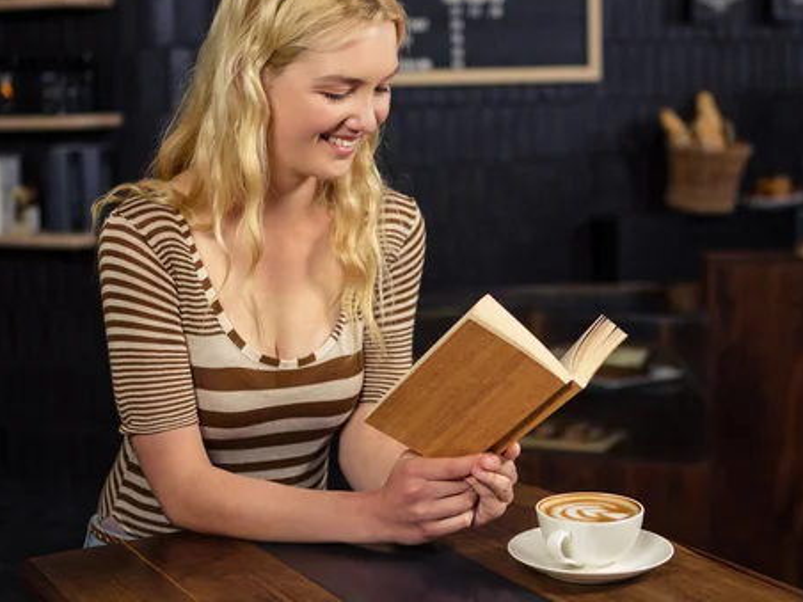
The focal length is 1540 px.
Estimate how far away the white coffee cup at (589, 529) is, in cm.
171.7
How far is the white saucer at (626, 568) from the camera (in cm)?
174.8
